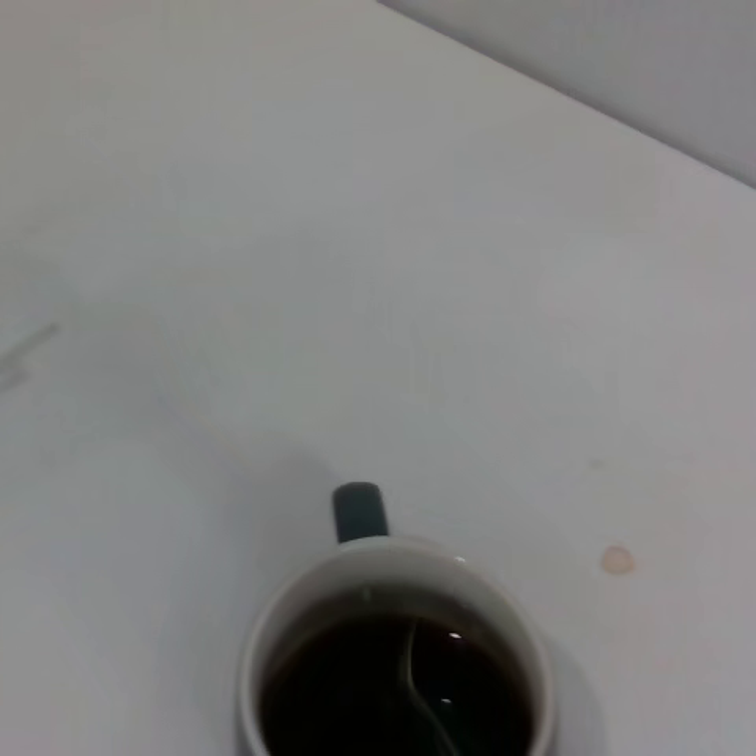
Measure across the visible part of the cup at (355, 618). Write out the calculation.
True size ≈ 8.0 cm
Opposite edges: (259, 618), (523, 618)
Apparent size = 523 - 259 = 264 px
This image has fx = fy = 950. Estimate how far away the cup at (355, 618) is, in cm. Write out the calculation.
Depth = focal length * true size / apparent size = 950 * 8.0 / 264 = 28.8 cm
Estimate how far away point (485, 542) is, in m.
0.354
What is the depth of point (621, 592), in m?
0.337
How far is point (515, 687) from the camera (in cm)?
29.8
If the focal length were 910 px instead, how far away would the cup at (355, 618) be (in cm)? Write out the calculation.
Depth = focal length * true size / apparent size = 910 * 8.0 / 264 = 27.6 cm
